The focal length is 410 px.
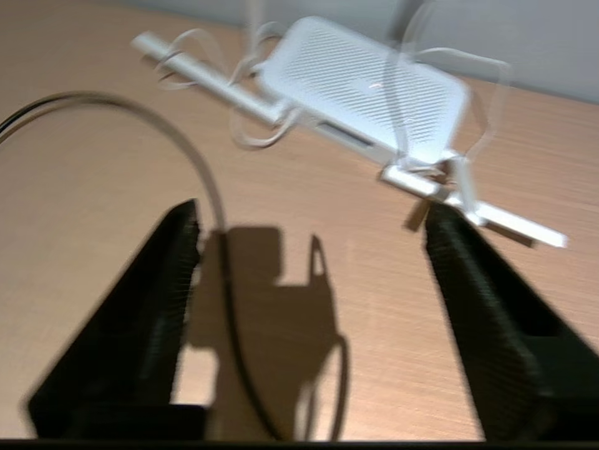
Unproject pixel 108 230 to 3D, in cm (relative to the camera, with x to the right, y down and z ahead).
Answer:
(-17.5, 0.5, 36.2)

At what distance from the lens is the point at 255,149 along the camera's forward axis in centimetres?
41.6

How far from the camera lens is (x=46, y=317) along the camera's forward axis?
323 mm

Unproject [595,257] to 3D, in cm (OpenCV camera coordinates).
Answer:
(28.8, 3.1, 40.4)

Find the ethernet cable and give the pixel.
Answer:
(83,95)

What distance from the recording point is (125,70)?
444mm

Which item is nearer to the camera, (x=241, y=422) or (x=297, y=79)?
(x=241, y=422)

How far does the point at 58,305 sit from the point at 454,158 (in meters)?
0.384

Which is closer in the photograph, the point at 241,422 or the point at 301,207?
the point at 241,422

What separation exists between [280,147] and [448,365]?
25.7 cm

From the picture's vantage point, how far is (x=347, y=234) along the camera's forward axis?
38.7 cm

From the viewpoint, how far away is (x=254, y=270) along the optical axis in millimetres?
362

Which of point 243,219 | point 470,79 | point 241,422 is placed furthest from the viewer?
point 470,79

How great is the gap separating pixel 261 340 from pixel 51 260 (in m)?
0.199

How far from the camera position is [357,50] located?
43.5 cm

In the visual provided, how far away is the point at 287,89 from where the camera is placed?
396mm

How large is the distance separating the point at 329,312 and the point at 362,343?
3.8 centimetres

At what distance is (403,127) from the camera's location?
0.398m

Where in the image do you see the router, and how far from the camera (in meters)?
(365, 94), 0.408 meters
